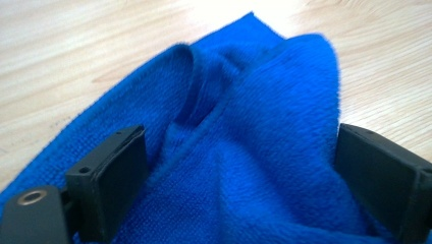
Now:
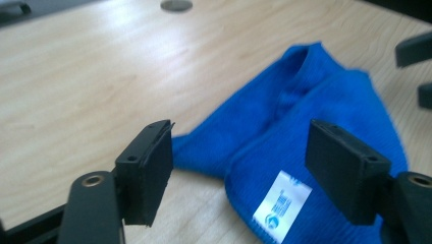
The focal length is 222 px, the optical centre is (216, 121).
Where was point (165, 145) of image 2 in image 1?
on the gripper
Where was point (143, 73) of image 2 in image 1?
out of view
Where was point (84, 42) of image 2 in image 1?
out of view
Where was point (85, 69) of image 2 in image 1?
out of view
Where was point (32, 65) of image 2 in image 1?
out of view
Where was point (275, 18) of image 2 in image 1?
out of view
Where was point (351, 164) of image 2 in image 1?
on the gripper
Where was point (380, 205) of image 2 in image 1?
on the gripper
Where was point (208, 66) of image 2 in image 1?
out of view
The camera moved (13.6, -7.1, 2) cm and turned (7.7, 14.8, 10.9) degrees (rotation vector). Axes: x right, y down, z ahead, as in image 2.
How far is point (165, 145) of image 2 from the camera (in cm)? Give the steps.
In image 1: it moves with the camera, so can't triangulate
Depth by eye ≈ 9.0 cm
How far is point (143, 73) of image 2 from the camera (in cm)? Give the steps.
In image 1: out of view, so can't triangulate
Depth by eye ≈ 23.5 cm
